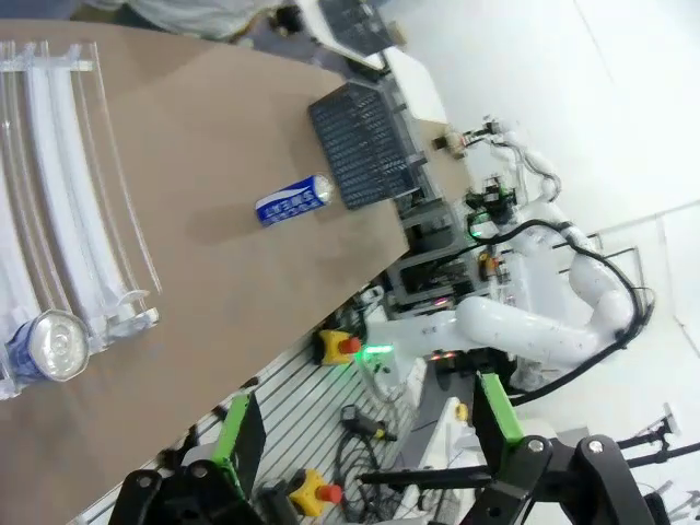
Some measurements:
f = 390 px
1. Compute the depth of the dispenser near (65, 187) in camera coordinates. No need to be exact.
Maybe 36 cm.
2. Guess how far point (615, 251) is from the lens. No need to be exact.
Depth: 360 cm.
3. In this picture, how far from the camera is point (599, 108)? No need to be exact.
Depth: 316 cm.
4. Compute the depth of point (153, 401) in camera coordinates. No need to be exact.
The camera is 42 cm from point (153, 401).
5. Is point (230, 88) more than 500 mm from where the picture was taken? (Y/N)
Y
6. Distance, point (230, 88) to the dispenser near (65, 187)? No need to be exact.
Around 41 cm.
